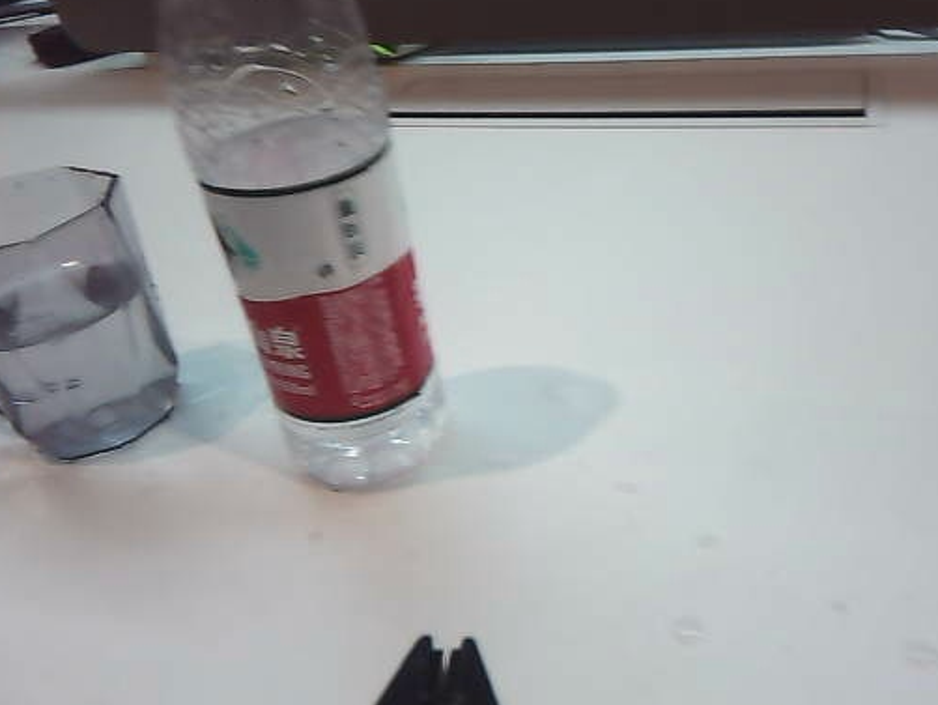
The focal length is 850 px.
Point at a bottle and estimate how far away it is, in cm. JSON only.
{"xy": [266, 55], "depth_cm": 24.1}
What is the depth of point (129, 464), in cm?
35.9
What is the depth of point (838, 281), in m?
0.415
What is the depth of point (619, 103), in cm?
65.6
